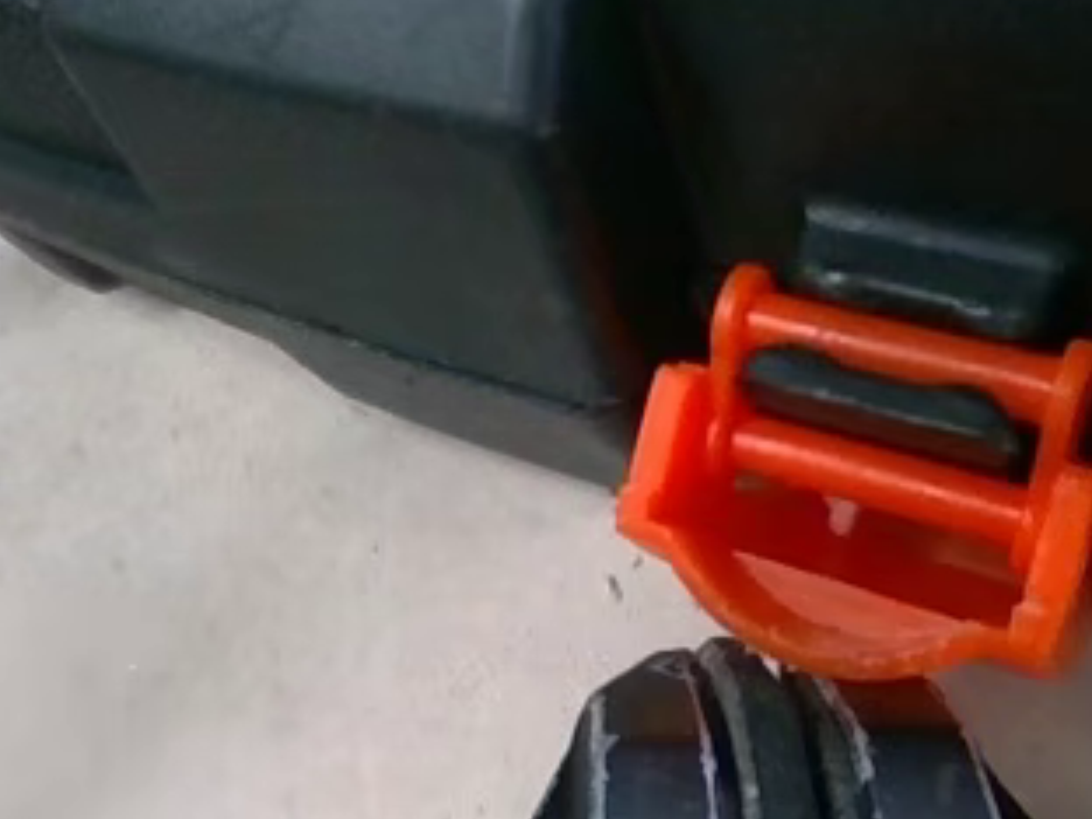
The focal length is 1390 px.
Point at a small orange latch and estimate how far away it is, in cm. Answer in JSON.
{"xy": [869, 498], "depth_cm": 7.6}
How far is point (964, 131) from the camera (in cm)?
7.1
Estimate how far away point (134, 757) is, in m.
0.127
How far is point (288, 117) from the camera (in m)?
0.080
